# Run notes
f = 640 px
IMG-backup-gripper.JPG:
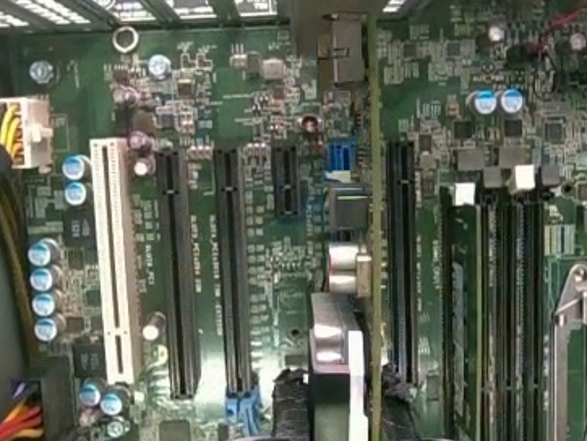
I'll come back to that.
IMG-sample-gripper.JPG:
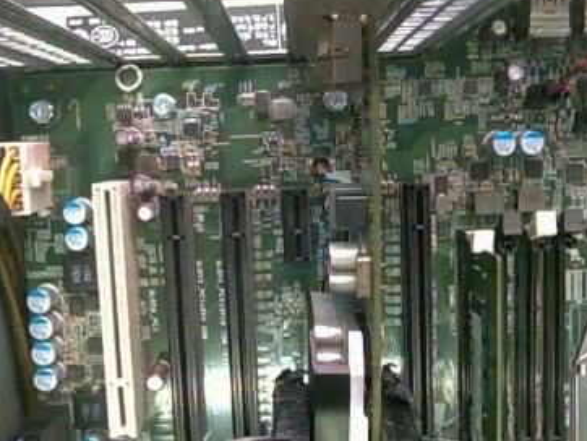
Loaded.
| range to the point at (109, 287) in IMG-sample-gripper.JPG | 21.5 centimetres |
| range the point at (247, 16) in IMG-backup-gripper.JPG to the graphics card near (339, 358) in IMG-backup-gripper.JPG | 13.3 centimetres |
